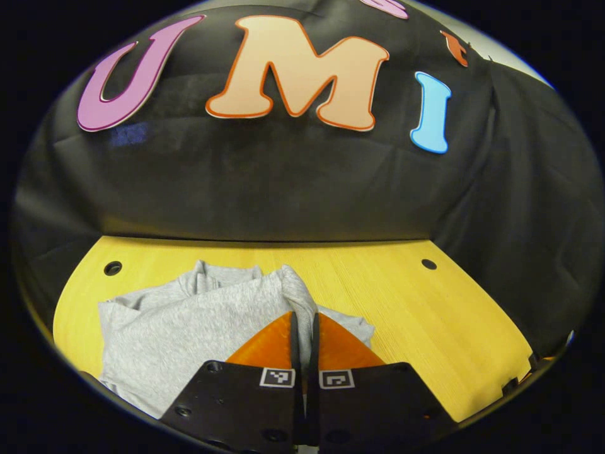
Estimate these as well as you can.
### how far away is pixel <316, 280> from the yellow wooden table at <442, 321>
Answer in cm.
31.0 cm

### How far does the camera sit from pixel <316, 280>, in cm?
39.6 cm

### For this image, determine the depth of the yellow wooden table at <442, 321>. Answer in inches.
12.6 in

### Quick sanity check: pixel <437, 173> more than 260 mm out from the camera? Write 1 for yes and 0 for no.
1

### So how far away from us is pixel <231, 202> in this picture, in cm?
39.9 cm

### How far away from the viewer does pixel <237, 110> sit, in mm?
291 mm

